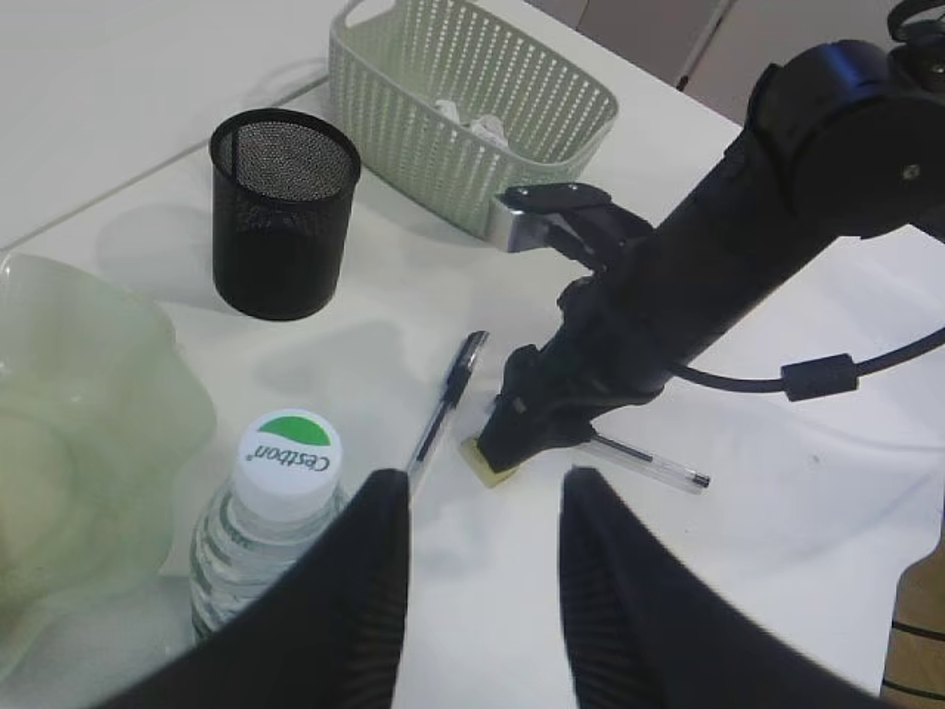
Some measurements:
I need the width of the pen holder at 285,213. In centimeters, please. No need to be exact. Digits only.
8

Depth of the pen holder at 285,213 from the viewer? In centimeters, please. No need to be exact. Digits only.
40

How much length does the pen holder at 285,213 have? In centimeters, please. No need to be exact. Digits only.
13

